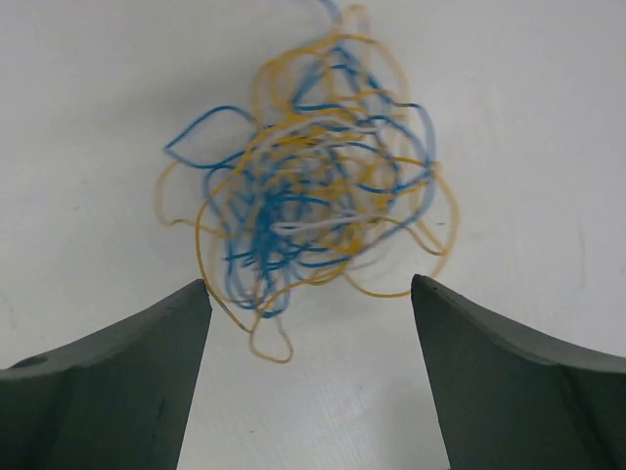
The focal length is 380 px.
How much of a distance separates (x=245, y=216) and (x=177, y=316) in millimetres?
116

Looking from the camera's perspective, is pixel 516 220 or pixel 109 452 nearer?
pixel 109 452

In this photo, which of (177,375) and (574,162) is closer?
(177,375)

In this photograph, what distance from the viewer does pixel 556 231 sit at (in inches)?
9.40

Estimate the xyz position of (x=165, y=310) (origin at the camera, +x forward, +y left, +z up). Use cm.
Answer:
(10.9, 4.2, -2.0)

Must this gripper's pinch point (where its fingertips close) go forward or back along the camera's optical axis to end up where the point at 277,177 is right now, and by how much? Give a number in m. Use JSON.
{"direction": "forward", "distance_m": 0.068}

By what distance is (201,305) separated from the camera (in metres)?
0.136

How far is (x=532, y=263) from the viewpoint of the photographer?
24.3 centimetres

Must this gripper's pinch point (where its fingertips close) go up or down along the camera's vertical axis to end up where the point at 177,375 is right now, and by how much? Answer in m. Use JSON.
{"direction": "down", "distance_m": 0.022}

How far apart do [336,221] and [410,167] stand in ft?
0.175

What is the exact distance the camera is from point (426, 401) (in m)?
0.261

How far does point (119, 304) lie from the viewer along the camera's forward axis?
23.0 cm

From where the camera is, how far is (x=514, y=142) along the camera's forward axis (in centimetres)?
22.4

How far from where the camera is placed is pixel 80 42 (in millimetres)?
197

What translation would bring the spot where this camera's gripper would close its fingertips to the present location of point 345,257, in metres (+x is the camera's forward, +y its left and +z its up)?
(0.082, -0.020, 0.007)

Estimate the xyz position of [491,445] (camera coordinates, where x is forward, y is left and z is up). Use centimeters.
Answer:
(8.5, -4.0, -4.6)

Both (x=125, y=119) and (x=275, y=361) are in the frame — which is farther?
(x=275, y=361)

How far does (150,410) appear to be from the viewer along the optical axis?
0.094 meters

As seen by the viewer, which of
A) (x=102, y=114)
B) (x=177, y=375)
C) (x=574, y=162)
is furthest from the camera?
(x=574, y=162)

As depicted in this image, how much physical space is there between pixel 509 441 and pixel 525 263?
193 mm

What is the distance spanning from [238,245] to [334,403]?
12.6 cm

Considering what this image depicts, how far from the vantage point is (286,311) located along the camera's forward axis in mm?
239

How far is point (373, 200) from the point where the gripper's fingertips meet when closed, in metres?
0.093

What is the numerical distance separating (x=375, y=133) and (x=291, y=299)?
0.362 ft

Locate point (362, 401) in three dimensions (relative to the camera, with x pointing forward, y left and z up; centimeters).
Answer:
(25.8, -3.3, -10.9)

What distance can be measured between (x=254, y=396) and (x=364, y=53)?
22.0 cm

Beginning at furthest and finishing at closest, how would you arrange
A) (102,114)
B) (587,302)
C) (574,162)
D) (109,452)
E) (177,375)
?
(587,302) > (574,162) > (102,114) > (177,375) > (109,452)
